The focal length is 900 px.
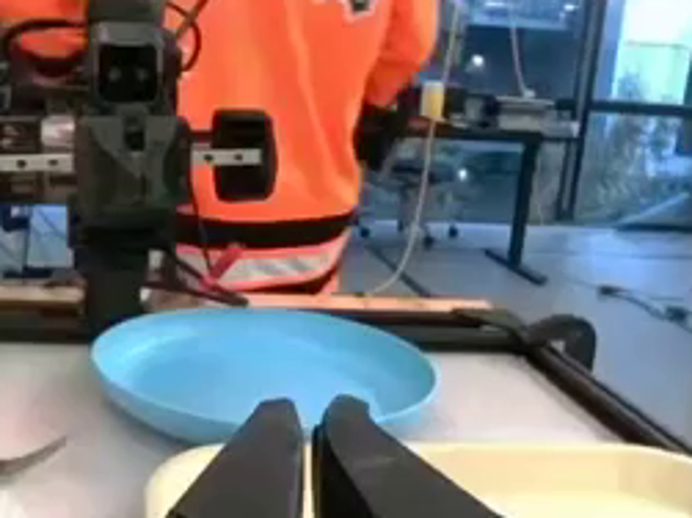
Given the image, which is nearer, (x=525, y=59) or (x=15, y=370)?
(x=15, y=370)

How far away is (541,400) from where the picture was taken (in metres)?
0.70

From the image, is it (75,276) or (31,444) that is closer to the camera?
(31,444)

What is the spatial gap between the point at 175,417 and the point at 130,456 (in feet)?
0.12

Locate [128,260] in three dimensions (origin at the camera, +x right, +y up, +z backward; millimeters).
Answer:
(-180, -1, -726)

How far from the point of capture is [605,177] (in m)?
5.25

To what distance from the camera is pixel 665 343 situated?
377.3cm

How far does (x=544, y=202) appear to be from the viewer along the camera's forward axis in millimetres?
5229

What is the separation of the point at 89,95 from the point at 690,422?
2749 millimetres

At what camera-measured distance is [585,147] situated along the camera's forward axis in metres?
5.18

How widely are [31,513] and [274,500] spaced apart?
41.8cm

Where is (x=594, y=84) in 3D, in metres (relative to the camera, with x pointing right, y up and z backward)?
(1.322, 0.941, -5.103)

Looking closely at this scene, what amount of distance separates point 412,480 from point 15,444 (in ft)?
1.63

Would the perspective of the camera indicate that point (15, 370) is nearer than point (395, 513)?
No

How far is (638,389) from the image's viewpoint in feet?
10.46

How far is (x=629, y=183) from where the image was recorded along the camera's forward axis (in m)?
5.27

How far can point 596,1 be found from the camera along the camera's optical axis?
4997 millimetres

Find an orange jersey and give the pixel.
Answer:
(221, 4)
